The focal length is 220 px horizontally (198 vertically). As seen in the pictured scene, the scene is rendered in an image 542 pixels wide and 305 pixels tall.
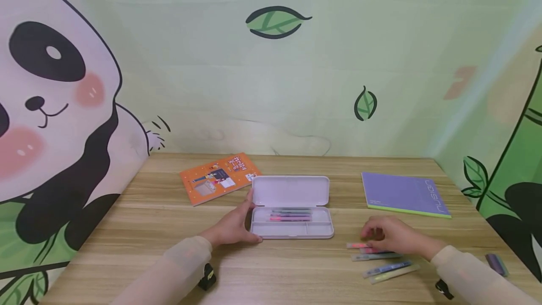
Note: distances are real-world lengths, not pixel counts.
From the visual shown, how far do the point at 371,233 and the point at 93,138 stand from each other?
2.368ft

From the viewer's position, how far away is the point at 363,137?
714 millimetres

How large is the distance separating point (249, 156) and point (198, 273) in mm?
449

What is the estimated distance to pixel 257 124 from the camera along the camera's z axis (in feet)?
2.27

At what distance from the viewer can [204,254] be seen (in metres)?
0.40

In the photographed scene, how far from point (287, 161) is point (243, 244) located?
0.35 metres

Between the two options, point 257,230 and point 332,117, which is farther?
point 332,117

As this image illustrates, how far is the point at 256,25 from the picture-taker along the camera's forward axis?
480 millimetres

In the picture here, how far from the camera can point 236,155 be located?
773 millimetres

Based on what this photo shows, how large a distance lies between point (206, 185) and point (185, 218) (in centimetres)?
11.5

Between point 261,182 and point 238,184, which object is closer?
point 261,182

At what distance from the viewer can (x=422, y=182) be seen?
2.220ft

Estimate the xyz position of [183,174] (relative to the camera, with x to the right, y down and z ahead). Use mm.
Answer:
(-288, 76, 693)

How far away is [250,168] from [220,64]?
35.0 centimetres

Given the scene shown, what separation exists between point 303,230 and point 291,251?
6.4cm

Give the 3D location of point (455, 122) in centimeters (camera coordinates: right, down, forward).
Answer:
(53.6, -9.9, 65.0)

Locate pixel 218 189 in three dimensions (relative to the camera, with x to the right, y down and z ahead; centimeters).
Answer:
(-16.3, 12.1, 64.3)

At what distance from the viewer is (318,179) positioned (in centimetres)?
58.1

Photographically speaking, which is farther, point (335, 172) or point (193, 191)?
point (335, 172)

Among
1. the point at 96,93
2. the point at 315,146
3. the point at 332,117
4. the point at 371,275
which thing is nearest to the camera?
the point at 371,275

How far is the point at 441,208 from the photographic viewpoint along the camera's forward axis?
0.60m

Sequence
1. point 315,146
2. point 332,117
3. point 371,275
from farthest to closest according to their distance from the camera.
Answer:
1. point 315,146
2. point 332,117
3. point 371,275

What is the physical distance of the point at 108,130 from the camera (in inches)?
23.00
